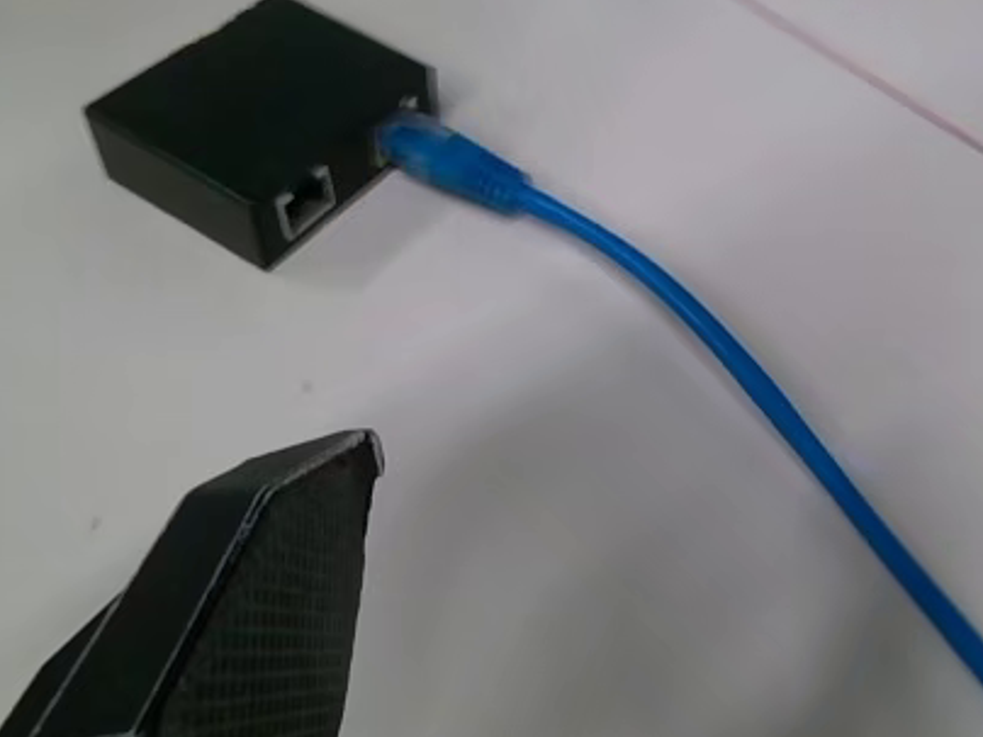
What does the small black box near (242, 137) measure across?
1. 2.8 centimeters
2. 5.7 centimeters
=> 2
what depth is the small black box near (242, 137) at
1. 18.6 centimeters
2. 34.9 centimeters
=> 1
